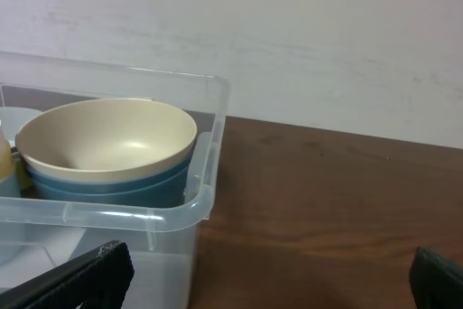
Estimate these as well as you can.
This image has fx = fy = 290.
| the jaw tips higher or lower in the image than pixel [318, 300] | Higher. |
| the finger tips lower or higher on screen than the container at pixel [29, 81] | Lower. |
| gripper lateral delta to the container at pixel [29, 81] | Left by 0.298 m. |
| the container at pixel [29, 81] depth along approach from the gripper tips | 0.296 m. |
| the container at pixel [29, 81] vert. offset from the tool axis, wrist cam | Up by 0.011 m. |
